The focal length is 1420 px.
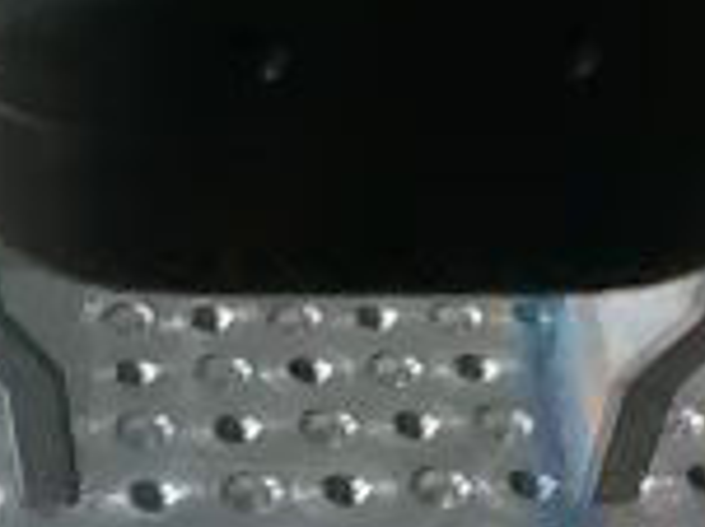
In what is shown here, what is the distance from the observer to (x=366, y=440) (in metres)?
0.21

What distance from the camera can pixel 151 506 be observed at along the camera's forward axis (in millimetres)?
195

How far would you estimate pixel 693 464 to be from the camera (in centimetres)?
22.2

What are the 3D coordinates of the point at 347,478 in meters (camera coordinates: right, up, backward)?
(-0.001, -0.031, -0.207)

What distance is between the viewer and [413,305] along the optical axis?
0.809ft

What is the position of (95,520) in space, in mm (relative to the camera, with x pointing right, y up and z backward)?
(-35, -35, -191)

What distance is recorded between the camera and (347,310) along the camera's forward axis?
0.24 m

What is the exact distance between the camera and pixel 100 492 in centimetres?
19.6

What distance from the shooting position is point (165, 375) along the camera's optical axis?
220 mm

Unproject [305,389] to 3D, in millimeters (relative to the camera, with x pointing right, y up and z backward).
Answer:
(-7, -20, -222)

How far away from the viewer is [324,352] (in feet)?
0.76

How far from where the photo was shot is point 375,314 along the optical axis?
0.801 feet
